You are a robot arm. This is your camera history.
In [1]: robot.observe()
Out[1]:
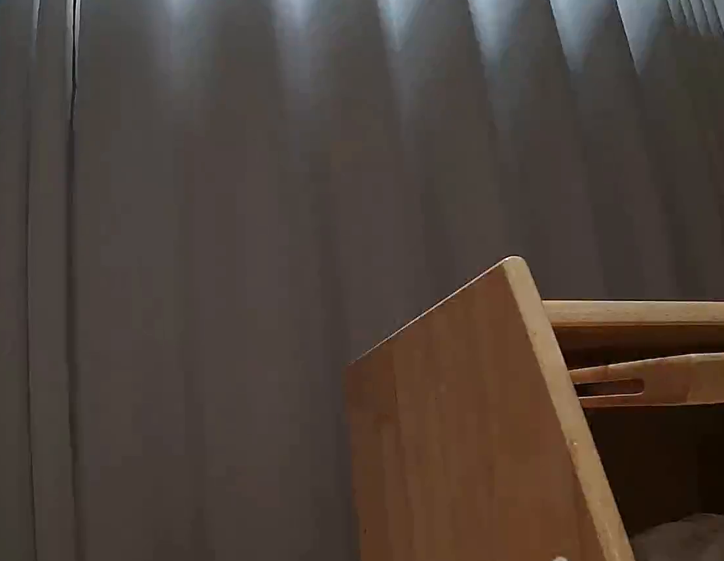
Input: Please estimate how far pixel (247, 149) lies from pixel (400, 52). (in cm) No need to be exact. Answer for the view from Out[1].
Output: I'd say 46cm.
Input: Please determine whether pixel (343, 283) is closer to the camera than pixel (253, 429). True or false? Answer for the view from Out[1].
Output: False.
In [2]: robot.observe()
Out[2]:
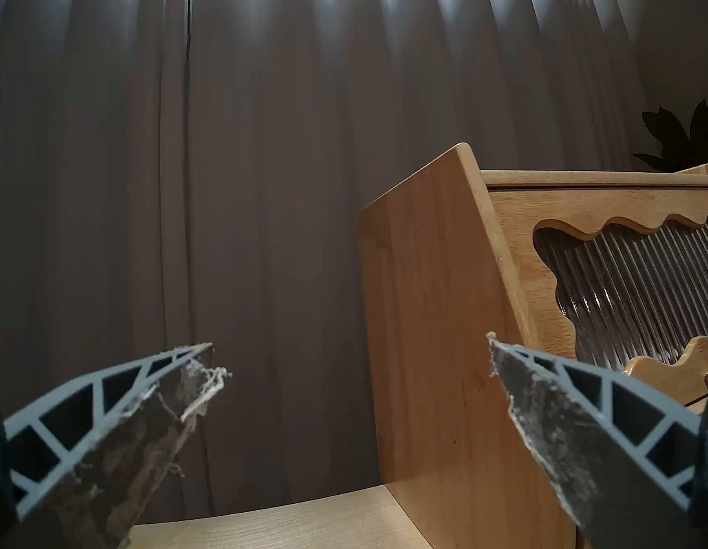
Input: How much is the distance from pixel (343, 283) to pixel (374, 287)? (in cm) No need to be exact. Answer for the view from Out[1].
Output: Around 6cm, point to point.
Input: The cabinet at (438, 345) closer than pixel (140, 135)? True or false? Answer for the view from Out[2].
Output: True.
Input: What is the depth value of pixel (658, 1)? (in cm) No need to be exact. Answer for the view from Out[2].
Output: Depth: 141cm.
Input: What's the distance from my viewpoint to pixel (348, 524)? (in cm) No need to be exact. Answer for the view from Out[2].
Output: It's about 47cm away.
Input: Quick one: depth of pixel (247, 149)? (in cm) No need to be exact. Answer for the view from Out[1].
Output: Estimated at 126cm.
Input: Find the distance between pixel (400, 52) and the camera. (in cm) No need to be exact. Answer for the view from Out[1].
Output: The depth is 150cm.
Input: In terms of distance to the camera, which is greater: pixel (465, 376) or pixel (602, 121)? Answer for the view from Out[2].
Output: Pixel (602, 121), I'd say.
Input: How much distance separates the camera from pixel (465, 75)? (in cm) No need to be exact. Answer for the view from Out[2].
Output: 134cm or so.
